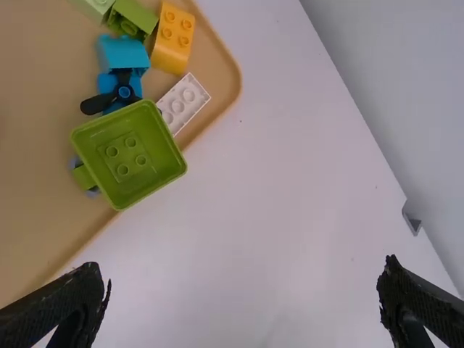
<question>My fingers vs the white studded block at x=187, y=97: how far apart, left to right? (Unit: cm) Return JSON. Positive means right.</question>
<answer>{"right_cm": -4.9}</answer>
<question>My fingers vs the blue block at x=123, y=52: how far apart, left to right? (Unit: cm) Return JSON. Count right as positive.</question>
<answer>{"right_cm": -9.2}</answer>
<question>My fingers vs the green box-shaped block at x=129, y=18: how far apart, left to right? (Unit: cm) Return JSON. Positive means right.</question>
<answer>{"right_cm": -8.7}</answer>
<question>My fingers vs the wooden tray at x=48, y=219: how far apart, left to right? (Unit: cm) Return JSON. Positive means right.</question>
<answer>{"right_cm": -14.6}</answer>
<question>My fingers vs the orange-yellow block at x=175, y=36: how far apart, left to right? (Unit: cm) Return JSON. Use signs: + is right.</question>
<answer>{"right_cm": -5.8}</answer>
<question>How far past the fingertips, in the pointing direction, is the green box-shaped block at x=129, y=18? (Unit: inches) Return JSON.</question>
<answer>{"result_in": 7.3}</answer>
